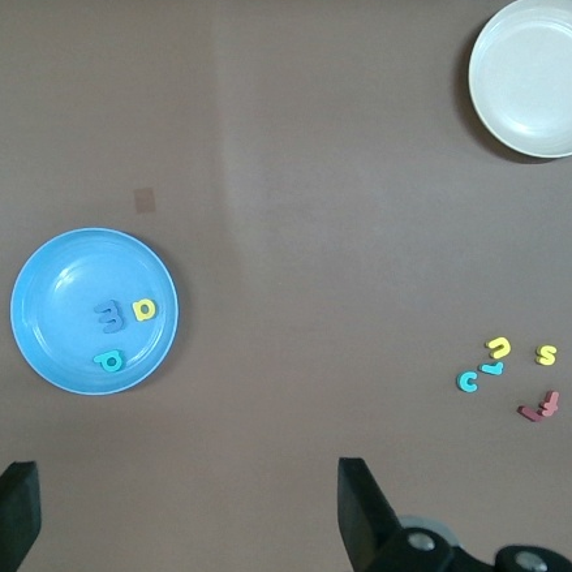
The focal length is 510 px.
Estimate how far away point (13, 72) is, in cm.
61.6
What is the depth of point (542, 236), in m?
0.628
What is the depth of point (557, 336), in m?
0.629
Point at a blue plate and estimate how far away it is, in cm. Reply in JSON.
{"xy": [93, 301], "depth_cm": 61.6}
